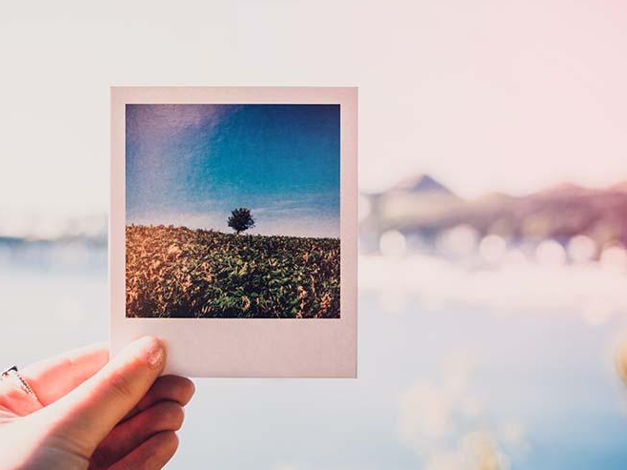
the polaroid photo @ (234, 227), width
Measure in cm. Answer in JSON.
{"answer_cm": 9.1}

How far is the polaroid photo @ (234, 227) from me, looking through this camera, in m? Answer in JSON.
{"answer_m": 0.400}

